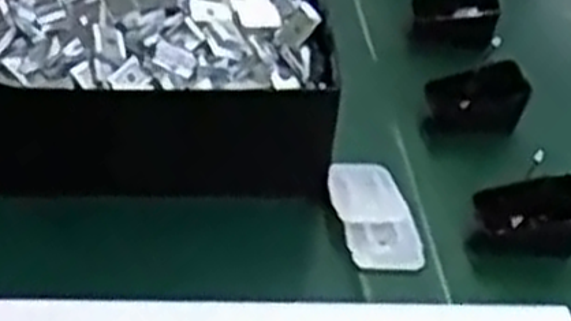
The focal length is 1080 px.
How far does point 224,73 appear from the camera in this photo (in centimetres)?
68.1

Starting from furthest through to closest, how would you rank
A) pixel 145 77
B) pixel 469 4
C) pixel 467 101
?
pixel 469 4 → pixel 467 101 → pixel 145 77

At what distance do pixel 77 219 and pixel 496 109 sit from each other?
1.007 ft

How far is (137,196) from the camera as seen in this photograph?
0.690 metres

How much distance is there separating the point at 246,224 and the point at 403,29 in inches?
11.31

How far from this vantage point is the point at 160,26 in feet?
2.300

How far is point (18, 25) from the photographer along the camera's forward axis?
69.2 centimetres

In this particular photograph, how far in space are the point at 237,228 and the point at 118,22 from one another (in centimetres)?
15.4

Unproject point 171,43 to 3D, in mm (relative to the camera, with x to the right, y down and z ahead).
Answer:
(-74, -76, 698)

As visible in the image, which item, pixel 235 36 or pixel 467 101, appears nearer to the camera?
pixel 235 36

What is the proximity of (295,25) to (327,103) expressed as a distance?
0.235ft

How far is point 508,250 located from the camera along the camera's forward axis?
700 mm

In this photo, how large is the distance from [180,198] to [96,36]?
0.117 m

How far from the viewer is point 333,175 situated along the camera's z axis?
2.306 feet

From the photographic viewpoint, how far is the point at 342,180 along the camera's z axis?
0.701 metres

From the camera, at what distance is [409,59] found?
88.9 centimetres

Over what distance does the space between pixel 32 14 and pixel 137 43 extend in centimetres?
7.5

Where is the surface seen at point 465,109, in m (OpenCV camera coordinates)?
(0.127, -0.036, 0.782)

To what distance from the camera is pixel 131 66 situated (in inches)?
26.36

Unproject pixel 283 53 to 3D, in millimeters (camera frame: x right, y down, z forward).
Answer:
(-1, -68, 699)

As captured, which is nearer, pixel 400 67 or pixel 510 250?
pixel 510 250

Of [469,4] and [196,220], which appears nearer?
[196,220]

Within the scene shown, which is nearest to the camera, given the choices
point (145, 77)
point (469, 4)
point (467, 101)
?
point (145, 77)
